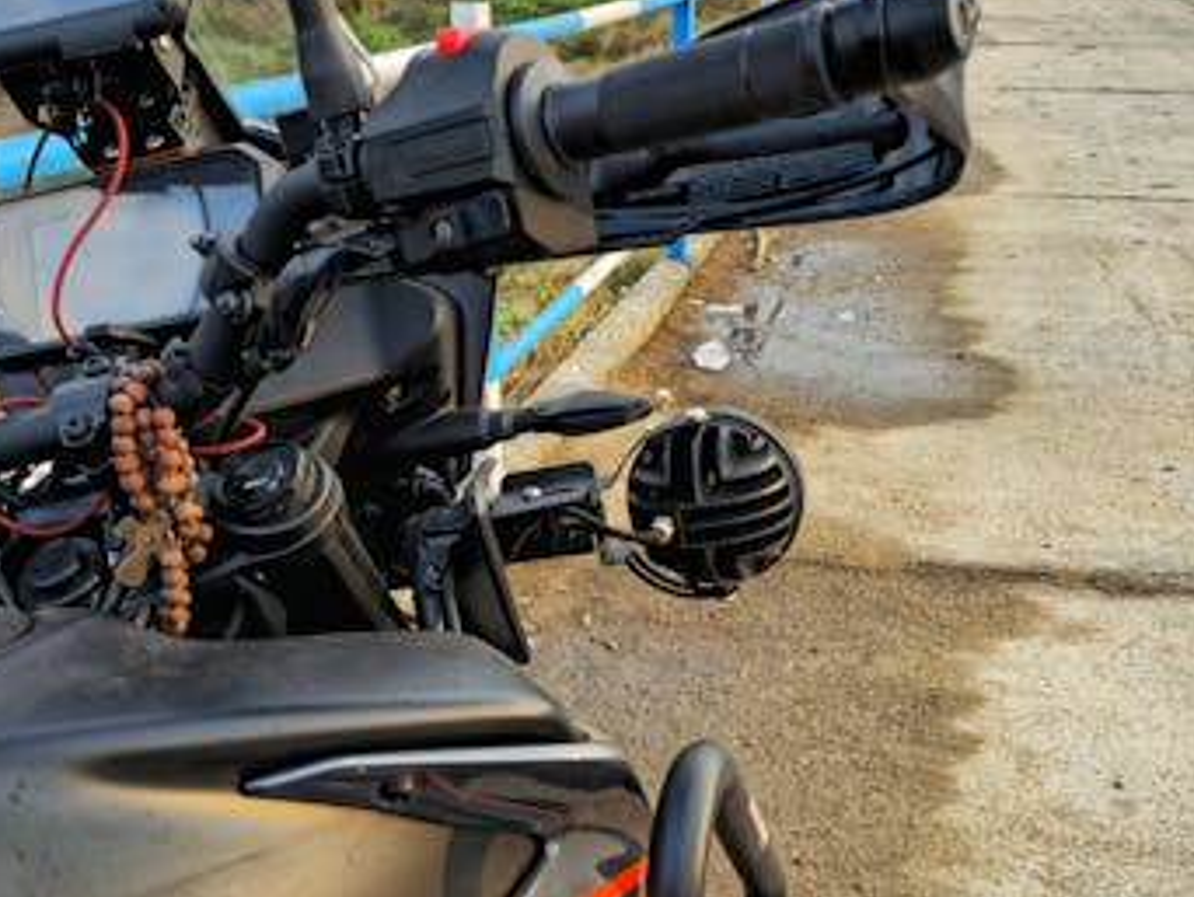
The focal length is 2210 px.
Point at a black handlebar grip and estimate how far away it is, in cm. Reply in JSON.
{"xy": [766, 71], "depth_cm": 63.2}
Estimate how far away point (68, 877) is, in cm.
64.0
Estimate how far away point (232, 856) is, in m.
0.673
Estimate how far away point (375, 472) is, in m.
0.960
